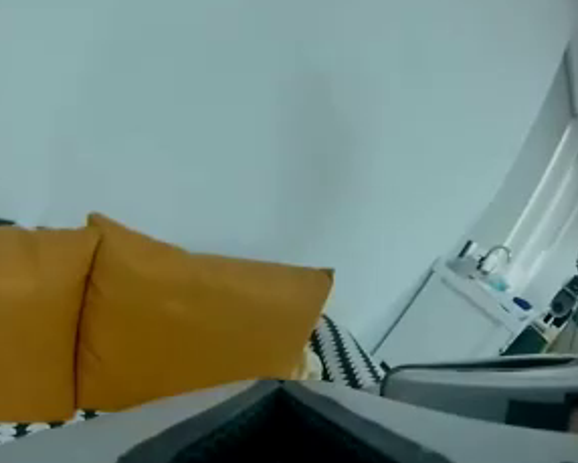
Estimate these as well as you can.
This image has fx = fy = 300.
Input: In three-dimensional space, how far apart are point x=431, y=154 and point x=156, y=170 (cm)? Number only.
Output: 87.5
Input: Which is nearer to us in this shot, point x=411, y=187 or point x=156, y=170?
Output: point x=156, y=170
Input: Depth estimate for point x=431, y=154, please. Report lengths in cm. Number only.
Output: 98.9
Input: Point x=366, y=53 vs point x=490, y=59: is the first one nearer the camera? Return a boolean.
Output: true
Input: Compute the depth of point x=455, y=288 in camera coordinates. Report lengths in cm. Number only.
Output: 134.1
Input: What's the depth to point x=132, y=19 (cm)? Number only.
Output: 40.7
